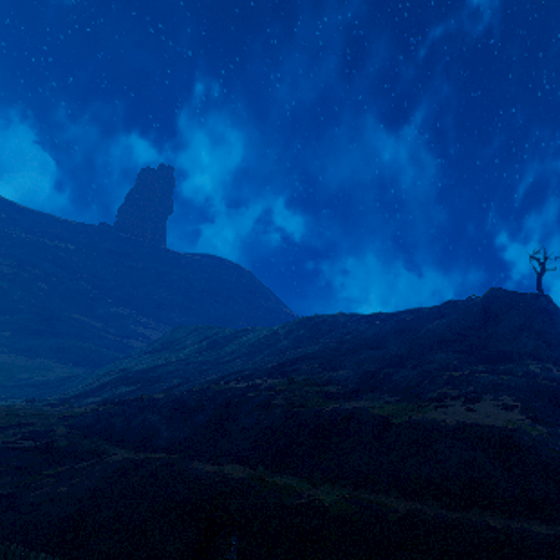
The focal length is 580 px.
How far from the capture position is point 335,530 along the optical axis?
13.7 meters

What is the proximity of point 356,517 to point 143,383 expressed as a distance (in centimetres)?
3769

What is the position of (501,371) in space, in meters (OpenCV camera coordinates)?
(12.65, 5.23, 31.27)

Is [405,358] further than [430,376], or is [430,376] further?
[405,358]

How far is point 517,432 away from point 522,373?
514 inches

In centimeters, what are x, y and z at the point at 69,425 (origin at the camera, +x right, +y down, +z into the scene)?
(-1070, 773, 3052)

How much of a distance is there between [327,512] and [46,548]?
840 centimetres

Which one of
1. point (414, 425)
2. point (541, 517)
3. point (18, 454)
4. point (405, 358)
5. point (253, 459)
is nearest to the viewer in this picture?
point (541, 517)

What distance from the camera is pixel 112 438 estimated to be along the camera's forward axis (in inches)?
1172

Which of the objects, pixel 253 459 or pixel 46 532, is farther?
pixel 253 459

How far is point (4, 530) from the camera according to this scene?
17486mm

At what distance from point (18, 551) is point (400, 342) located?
31.5 m

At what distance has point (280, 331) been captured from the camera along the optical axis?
58.9 meters

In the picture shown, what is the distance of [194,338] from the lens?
74.8 meters

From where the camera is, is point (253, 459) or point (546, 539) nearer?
point (546, 539)

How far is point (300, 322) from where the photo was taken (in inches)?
2296

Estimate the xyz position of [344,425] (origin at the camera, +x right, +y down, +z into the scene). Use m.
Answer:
(2.43, 5.51, 20.94)

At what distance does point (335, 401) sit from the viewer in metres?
27.4

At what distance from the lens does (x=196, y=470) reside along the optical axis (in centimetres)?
1781

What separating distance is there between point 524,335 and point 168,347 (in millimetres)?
47776

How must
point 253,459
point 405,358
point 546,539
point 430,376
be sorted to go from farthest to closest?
point 405,358, point 430,376, point 253,459, point 546,539

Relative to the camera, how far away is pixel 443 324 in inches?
1626

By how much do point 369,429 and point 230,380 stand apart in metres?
19.1
